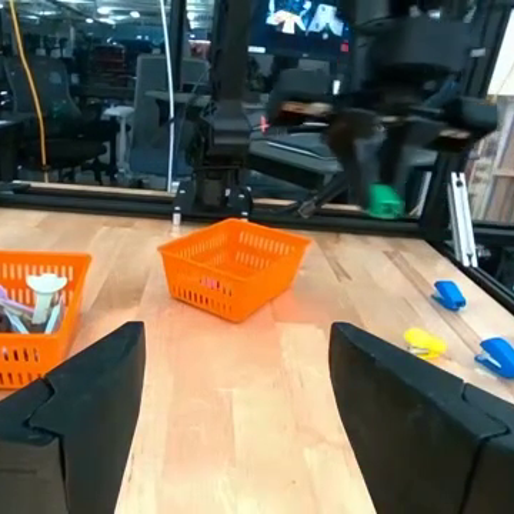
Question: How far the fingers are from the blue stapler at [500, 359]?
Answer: ~41.4 cm

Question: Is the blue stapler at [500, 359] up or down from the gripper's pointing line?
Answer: down

